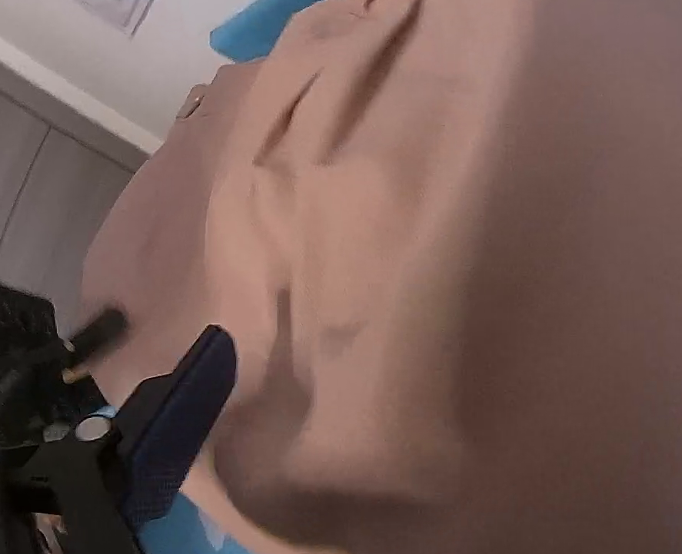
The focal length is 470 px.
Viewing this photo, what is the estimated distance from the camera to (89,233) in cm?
127.0

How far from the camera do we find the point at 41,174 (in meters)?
1.17

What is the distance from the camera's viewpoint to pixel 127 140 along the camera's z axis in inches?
47.69

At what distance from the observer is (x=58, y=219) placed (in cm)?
122.3

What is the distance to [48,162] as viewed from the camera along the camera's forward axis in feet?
3.82

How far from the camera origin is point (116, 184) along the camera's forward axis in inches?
49.73
